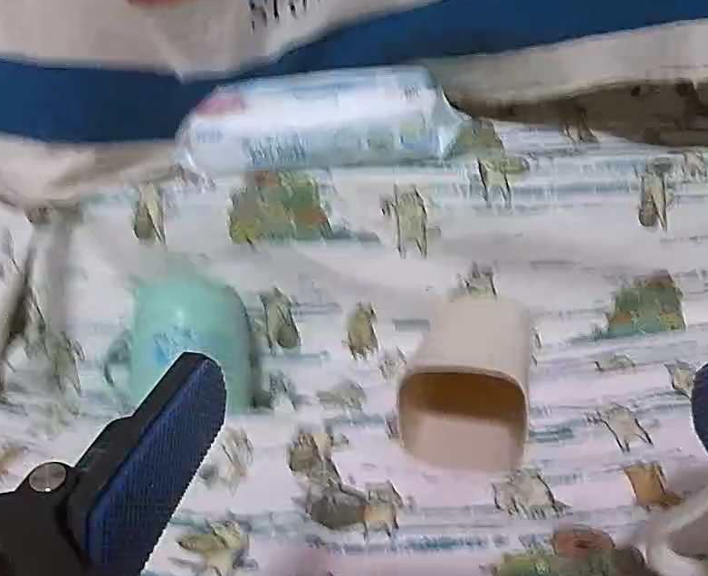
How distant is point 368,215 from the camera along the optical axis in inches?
16.01

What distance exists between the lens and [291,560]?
0.785ft

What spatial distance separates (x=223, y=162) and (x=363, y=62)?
0.16 metres

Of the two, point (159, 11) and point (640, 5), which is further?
point (159, 11)

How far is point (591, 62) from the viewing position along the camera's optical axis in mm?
407

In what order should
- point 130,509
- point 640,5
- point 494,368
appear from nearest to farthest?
point 130,509 → point 494,368 → point 640,5

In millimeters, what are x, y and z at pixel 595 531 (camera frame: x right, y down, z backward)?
(107, 120, -229)

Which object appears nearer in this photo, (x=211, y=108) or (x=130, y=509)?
(x=130, y=509)

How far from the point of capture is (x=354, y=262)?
0.42m

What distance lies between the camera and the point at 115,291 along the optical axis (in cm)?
43.1

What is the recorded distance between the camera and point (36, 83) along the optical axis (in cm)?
36.1

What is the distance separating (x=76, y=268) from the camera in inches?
16.73

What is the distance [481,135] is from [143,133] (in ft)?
0.98

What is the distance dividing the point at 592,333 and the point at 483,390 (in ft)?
0.51

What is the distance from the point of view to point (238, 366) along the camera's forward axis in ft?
1.24

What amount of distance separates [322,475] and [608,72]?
1.250 feet

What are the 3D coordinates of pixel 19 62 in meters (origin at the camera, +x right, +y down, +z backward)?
(-0.268, -0.156, -0.350)

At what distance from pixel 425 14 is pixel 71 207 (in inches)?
13.14

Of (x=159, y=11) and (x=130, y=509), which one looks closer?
(x=130, y=509)

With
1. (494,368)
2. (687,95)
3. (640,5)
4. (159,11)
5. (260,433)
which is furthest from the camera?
(687,95)

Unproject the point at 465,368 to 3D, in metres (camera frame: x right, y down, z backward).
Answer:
(0.054, 0.040, -0.270)

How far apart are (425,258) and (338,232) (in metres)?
0.07

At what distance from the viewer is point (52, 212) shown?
1.303ft
